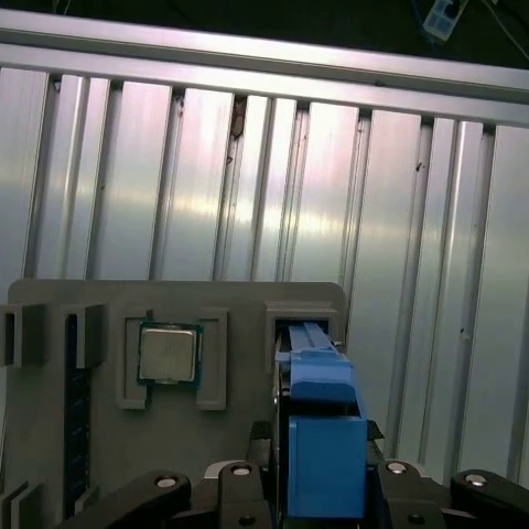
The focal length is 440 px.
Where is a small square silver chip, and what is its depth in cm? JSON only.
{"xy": [168, 347], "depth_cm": 25.3}
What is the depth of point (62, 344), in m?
0.26
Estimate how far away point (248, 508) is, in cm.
9.4
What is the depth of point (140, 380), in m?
0.26
